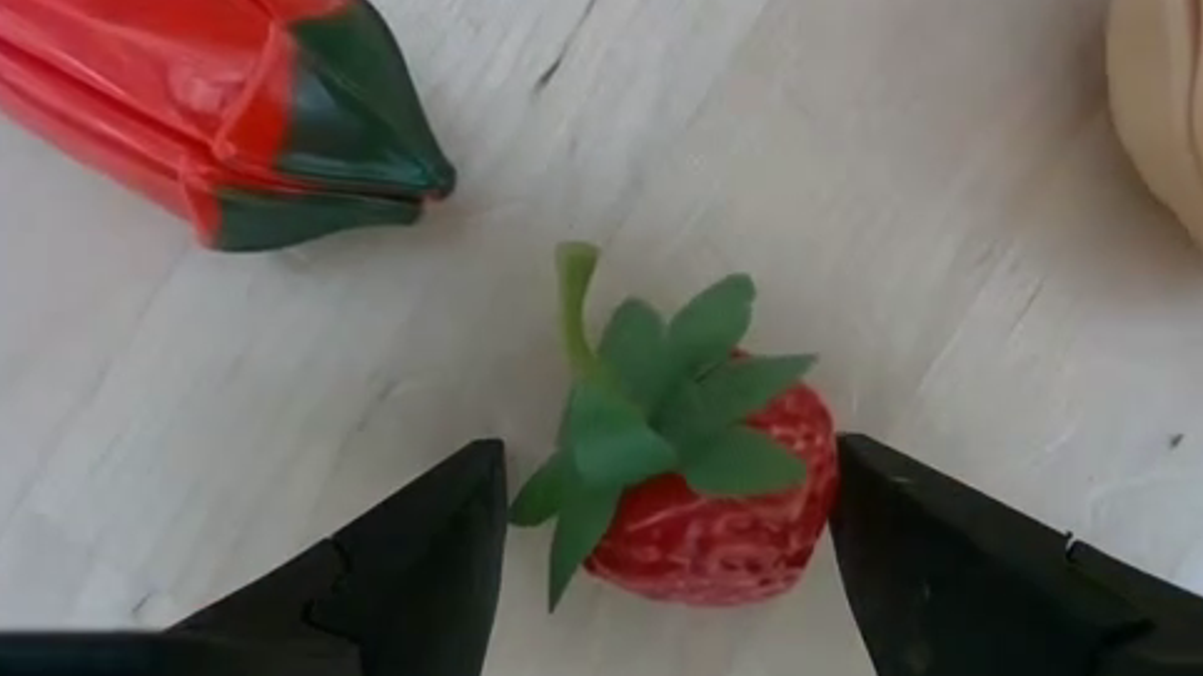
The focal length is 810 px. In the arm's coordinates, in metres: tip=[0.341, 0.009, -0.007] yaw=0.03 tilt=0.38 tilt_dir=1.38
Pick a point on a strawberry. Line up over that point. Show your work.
Strawberry: pixel (697, 502)
Spot straight below the gripper: (648, 473)
Gap right in the image ≈ 0.000 m
Gap up in the image ≈ 0.002 m
Image right, in the arm's axes = (cos(yaw), sin(yaw)) = (cos(0.03), sin(0.03)) = (1.000, 0.030)
Image up, in the arm's axes = (-sin(yaw), cos(yaw)) = (-0.030, 1.000)
Move = gap right * image right + gap up * image up = 0.000 * (1.000, 0.030) + 0.002 * (-0.030, 1.000) = (0.000, 0.002) m
Goal = tip + move = (0.341, 0.009) + (0.000, 0.002) = (0.341, 0.011) m
Length of the move = sqrt(0.000^2 + 0.002^2) = 0.002 m
Lined up already (within 0.02 m)? 0.002 < 0.02, so yes
